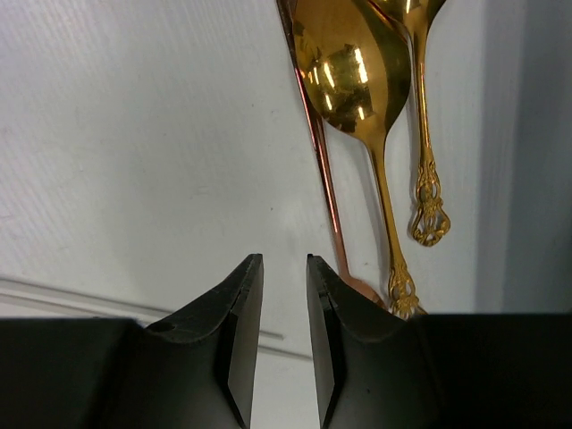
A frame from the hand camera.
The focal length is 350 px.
Q1. What is the true 3D distance from the spot at pixel (244, 187) to the spot at pixel (287, 78), in cm?
A1. 5.4

Q2. What is the true 3D distance from the spot at pixel (256, 198) to the spot at pixel (171, 67), in cm?
A2. 6.9

Q3. What is the true 3D distance from the spot at pixel (129, 63) to the spot at pixel (391, 57), in cm?
A3. 10.6

Q4. Check whether the distance from the camera to the spot at pixel (287, 78) exceeds 7 cm.
A4. Yes

Q5. How far into the scene is the spot at pixel (391, 57), counting from the camera, in cm?
A5. 13.9

Q6. Which is further into the scene, the spot at pixel (256, 198) or the spot at pixel (171, 67)?
A6. spot at pixel (256, 198)

Q7. What distance is the spot at pixel (558, 85) from the camera at, in cm?
A7. 15.9

